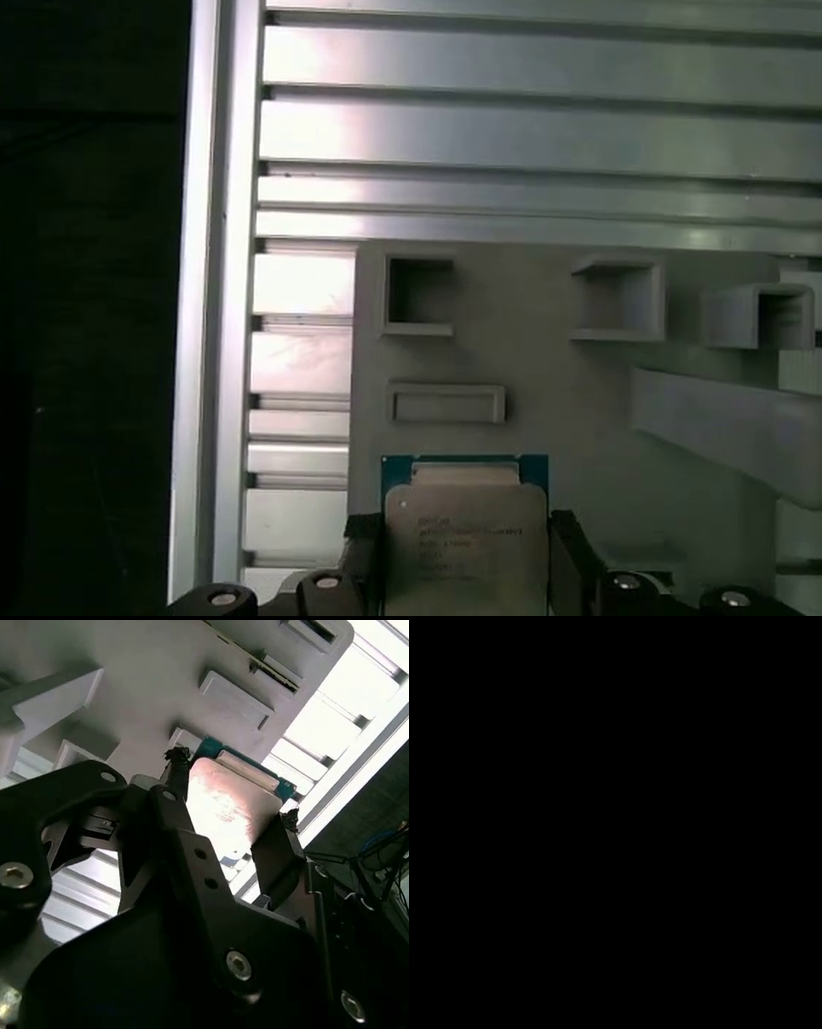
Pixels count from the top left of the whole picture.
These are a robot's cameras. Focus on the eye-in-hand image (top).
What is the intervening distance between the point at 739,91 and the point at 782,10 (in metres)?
0.050

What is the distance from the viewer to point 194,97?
0.300 m

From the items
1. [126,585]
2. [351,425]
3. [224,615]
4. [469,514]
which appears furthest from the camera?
[126,585]

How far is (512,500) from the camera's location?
149mm

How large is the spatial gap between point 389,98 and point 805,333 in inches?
9.02

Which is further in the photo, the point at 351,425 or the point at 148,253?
the point at 148,253

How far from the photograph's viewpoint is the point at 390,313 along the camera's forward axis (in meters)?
0.262

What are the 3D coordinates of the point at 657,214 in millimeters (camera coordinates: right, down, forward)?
(129, -49, 298)

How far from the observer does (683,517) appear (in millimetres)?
285

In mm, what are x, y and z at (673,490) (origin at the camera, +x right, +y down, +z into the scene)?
(133, 93, 286)

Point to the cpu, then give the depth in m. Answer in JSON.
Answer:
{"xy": [468, 553], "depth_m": 0.148}

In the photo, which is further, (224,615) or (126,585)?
(126,585)

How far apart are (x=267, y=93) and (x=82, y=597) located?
1195 mm

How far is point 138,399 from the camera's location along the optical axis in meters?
1.134

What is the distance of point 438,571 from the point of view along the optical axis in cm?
14.8

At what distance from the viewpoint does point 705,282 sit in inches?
11.40

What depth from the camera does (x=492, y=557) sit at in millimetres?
148

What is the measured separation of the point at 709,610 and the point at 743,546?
22.1cm
